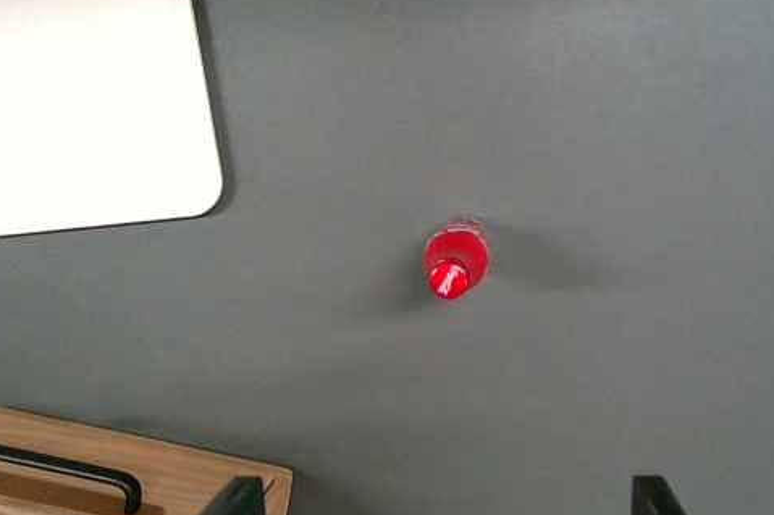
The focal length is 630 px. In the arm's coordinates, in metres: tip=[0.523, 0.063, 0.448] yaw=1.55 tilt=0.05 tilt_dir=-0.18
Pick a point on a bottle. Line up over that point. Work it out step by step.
Bottle: pixel (458, 255)
Spot straight below the gripper: (472, 269)
Error right in the picture ~ -0.010 m
Error up in the picture ~ 0.011 m
Picture right, in the arm's axes = (cos(yaw), sin(yaw)) = (cos(1.55), sin(1.55)) = (0.021, 1.000)
Picture up, in the arm's axes = (-sin(yaw), cos(yaw)) = (-1.000, 0.021)
Move = error right * picture right + error up * picture up = -0.010 * (0.021, 1.000) + 0.011 * (-1.000, 0.021) = (-0.011, -0.010) m
Goal = tip + move = (0.523, 0.063) + (-0.011, -0.010) = (0.512, 0.053) m
Distance to move = sqrt((-0.011)**2 + (-0.010)**2) = 0.015 m
Lined up before moving (within 0.02 m)? 0.015 < 0.02, so yes
